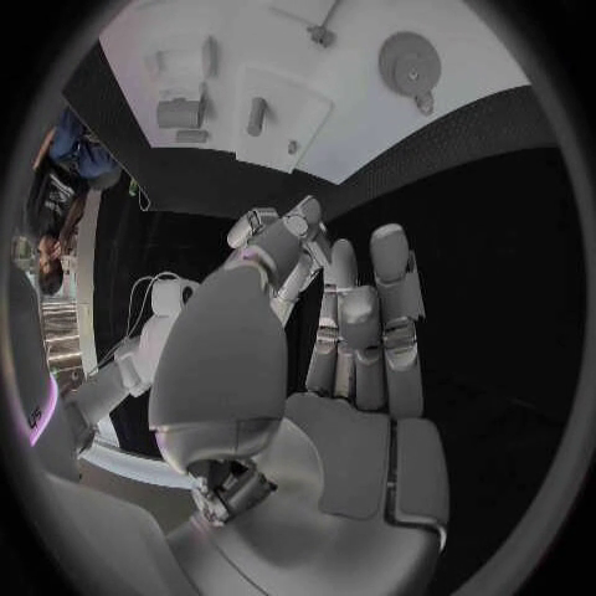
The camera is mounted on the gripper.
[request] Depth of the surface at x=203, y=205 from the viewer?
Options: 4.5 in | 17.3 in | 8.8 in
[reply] 17.3 in
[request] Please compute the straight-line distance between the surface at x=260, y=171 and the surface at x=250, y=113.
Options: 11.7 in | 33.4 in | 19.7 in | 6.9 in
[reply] 6.9 in
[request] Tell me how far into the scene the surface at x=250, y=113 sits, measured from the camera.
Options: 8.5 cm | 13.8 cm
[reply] 13.8 cm
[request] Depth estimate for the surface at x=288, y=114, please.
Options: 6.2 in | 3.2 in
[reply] 6.2 in
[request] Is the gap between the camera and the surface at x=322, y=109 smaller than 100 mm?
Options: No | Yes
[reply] No
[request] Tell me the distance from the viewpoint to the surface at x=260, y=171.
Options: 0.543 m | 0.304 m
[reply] 0.304 m
